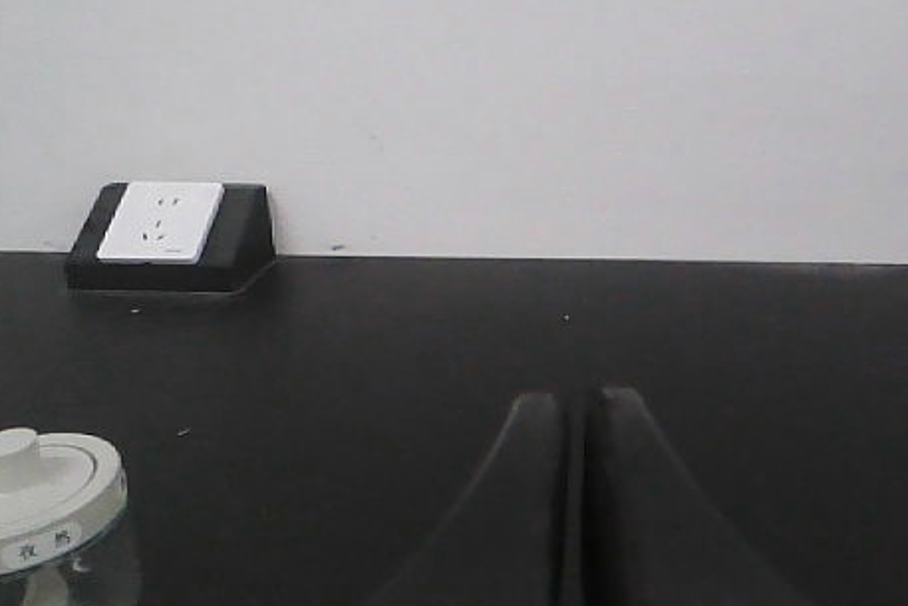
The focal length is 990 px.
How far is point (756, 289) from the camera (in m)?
0.833
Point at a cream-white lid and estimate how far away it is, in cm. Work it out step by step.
Pixel: (24, 499)
Opposite edges: (32, 430), (32, 565)
Apparent size = 565 - 430 = 135 px
Real size ≈ 5.8 cm
Depth = focal length * real size / apparent size = 990 * 5.8 / 135 = 42.5 cm
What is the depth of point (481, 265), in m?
0.891
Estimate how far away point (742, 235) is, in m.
0.893
